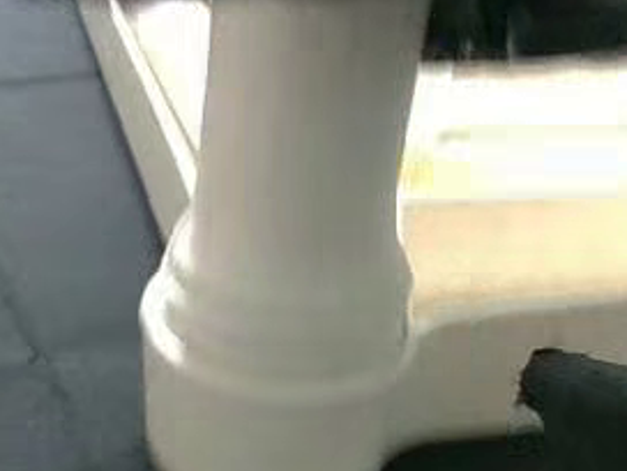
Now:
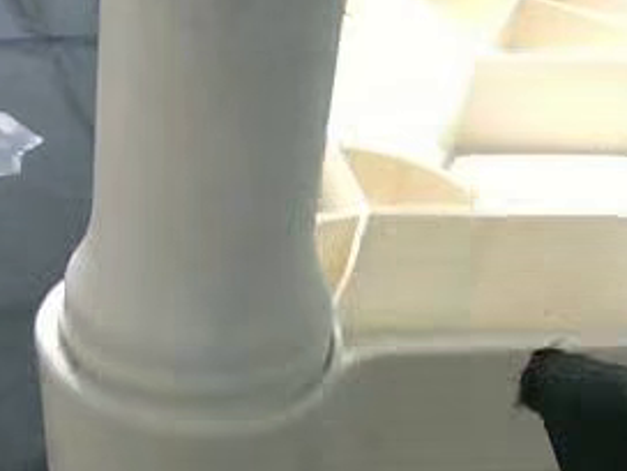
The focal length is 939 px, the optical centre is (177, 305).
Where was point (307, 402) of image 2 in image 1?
moved
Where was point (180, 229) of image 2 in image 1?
moved
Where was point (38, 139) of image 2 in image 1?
out of view
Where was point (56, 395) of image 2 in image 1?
moved
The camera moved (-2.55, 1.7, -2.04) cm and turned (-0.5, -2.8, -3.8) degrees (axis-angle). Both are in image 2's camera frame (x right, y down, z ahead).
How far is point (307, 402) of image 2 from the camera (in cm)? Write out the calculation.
Match in image 1: it moved, so can't triangulate
Depth by eye ≈ 16.5 cm
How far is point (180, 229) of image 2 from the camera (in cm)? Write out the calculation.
Match in image 1: it moved, so can't triangulate
Depth by eye ≈ 14.6 cm
